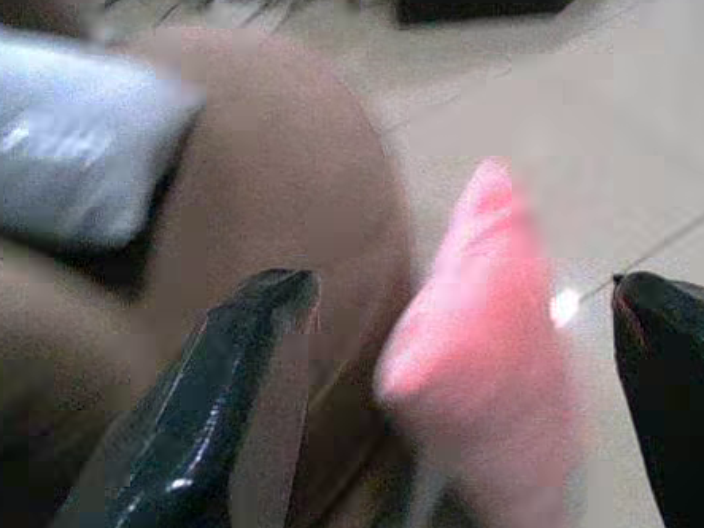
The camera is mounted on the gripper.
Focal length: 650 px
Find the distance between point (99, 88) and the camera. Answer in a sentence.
Seen from the camera, point (99, 88) lies at a depth of 592 millimeters.
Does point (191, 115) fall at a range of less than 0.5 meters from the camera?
no
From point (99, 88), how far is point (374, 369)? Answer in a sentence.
Point (374, 369) lies at a distance from point (99, 88) of about 349 millimeters.
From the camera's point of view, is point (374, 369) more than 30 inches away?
no
